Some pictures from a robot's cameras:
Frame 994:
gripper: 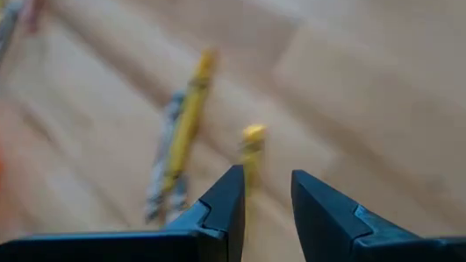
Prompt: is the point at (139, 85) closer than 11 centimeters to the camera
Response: no

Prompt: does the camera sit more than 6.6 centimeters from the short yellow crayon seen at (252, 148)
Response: yes

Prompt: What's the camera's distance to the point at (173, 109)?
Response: 18.5 centimeters

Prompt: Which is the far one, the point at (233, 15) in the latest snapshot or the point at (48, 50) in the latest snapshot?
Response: the point at (48, 50) in the latest snapshot

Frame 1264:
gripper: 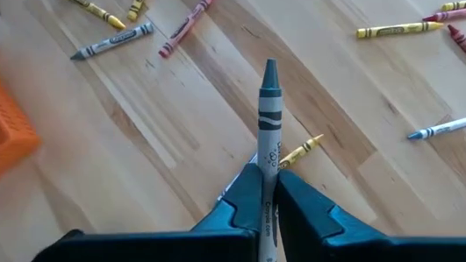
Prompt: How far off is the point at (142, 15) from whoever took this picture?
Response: 31.3 centimeters

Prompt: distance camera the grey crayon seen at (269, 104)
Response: 9.2 centimeters

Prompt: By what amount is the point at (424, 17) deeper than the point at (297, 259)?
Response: 21.8 centimeters

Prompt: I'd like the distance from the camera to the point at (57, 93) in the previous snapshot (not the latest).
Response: 25.1 centimeters

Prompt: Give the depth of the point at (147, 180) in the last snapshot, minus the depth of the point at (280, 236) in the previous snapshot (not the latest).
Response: 13.6 centimeters

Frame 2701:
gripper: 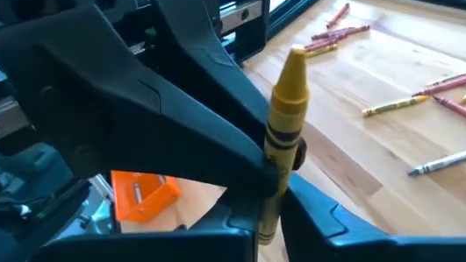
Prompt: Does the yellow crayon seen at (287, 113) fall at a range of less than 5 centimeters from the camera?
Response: no

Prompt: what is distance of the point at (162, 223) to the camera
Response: 52.4 centimeters

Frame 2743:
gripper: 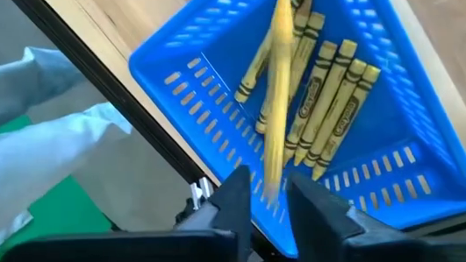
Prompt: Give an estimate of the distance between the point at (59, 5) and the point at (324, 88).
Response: 19.3 centimeters

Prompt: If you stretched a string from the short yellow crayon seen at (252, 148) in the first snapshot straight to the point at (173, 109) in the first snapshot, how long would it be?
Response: 6.0 centimeters

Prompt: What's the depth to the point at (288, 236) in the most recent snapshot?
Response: 17.9 centimeters

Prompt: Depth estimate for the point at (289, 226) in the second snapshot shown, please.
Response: 8.2 centimeters

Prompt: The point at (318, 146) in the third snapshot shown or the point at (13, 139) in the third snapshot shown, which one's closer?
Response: the point at (13, 139) in the third snapshot shown

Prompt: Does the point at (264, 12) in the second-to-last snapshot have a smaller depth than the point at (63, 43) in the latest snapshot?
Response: yes

